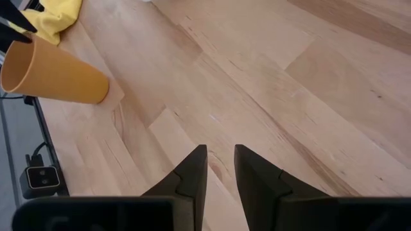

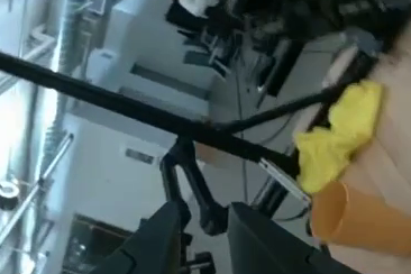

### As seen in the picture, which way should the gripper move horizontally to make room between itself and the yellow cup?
left

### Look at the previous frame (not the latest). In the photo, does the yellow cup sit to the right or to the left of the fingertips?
left

